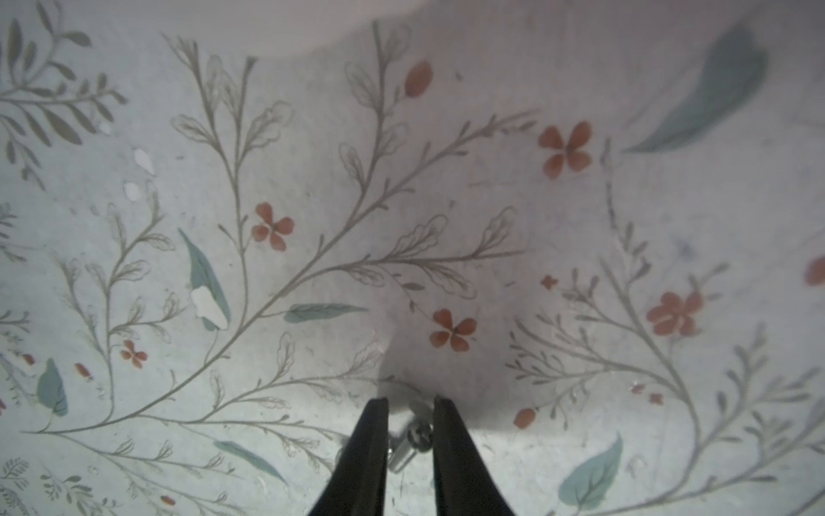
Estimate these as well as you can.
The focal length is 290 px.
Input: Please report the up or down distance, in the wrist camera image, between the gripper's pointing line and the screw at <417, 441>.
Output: Down 14 mm
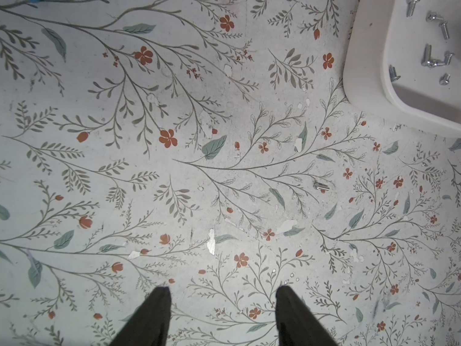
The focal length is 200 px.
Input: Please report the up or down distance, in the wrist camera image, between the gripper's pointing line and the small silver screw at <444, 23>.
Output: Up 137 mm
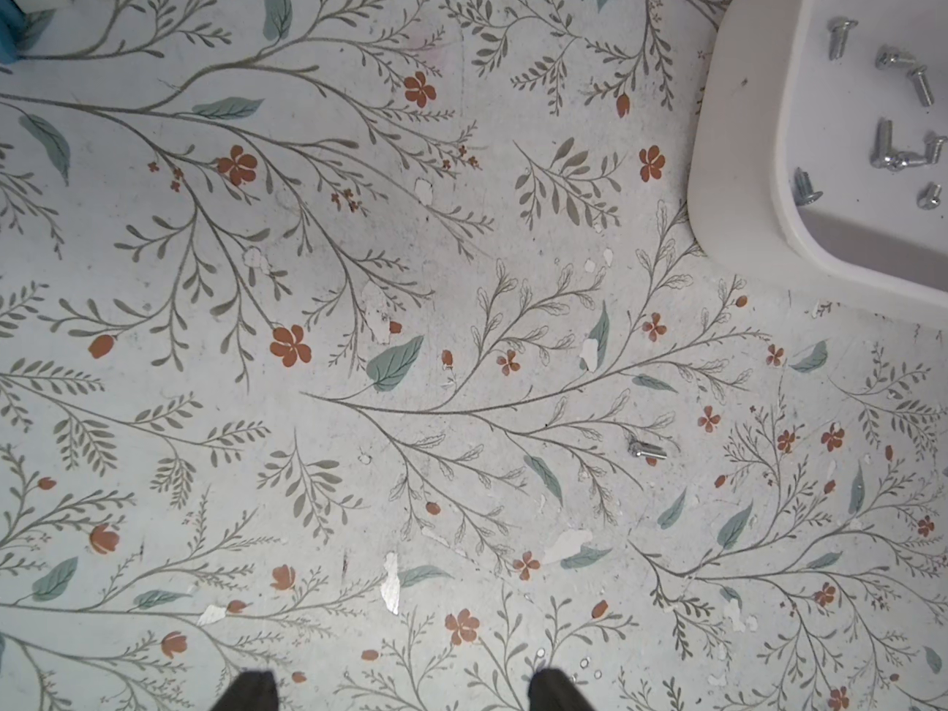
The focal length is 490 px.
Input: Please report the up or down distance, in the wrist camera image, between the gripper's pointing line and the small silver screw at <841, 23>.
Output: Up 144 mm
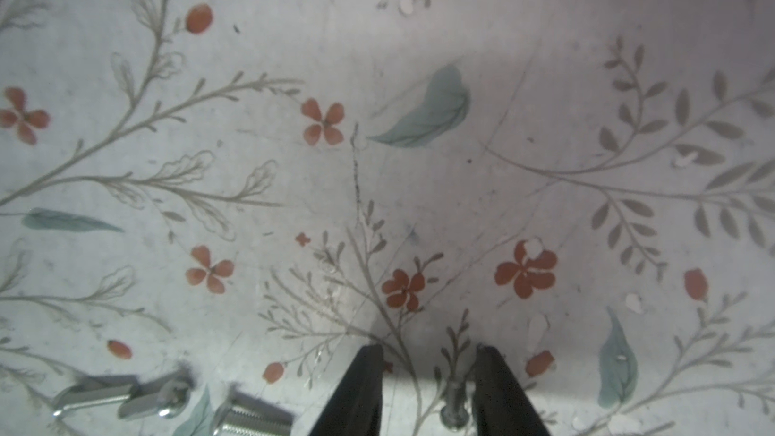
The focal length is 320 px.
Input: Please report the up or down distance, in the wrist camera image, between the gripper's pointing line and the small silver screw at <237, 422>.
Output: Down 21 mm
